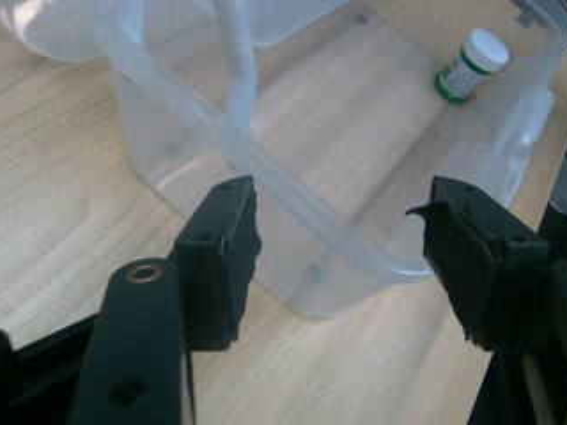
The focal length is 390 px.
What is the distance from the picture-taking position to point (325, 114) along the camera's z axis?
0.308 metres

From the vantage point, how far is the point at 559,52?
26.6cm

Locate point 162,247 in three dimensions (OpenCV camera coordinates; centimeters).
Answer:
(-6.9, 2.0, 22.7)

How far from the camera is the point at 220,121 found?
14.8 centimetres

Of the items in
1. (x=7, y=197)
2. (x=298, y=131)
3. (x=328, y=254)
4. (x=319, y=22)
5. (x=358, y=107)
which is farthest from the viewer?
(x=319, y=22)

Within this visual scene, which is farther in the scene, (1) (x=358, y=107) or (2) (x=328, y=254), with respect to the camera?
(1) (x=358, y=107)

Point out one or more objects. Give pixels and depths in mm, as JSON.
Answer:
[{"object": "green label", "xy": [472, 66], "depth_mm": 326}]

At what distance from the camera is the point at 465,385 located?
23.5cm

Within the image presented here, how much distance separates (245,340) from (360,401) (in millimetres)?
74

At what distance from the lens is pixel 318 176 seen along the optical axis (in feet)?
0.913

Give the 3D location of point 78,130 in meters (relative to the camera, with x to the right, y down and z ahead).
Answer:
(-0.125, -0.051, 0.246)

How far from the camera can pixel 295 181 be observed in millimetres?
145

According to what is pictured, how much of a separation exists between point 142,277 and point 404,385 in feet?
0.659

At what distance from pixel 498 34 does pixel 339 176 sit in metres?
0.342

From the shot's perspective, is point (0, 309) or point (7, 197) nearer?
point (0, 309)

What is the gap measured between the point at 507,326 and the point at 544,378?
0.013 meters

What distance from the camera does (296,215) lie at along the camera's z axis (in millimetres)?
147

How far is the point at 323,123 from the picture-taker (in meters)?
0.303
